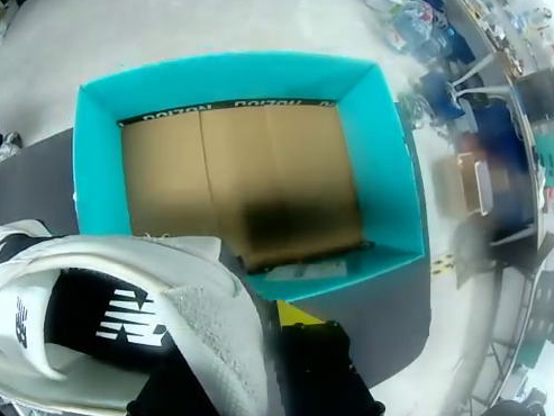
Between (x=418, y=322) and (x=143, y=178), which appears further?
(x=418, y=322)

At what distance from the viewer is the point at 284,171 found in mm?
391

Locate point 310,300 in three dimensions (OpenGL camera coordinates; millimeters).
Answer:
(62, -166, -402)

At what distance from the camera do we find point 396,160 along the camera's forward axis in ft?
1.00

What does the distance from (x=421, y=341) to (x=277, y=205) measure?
0.55 meters

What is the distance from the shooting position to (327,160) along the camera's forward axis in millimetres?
410

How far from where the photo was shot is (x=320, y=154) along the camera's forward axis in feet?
1.34

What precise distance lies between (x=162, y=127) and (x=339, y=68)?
0.29 meters

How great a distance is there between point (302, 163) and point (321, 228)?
0.12 metres

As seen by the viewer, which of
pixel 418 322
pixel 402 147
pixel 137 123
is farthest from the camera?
pixel 418 322

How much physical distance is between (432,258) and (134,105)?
1.88 meters

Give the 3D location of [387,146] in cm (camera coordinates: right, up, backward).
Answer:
(16.5, 9.1, -31.9)

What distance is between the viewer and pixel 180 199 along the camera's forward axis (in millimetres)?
350

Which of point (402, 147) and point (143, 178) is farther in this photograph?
point (143, 178)

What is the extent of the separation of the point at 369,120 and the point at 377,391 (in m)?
1.99

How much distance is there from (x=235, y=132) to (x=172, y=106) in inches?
4.41

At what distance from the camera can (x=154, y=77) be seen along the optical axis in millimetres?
226

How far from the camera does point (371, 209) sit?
0.39 metres

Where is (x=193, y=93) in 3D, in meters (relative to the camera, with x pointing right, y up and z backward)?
(-0.116, 0.164, -0.297)

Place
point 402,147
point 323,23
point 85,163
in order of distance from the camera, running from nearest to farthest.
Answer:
point 85,163
point 402,147
point 323,23

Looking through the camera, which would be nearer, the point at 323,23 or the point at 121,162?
the point at 121,162

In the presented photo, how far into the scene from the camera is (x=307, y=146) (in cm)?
40.2

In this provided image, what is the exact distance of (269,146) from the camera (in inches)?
15.20
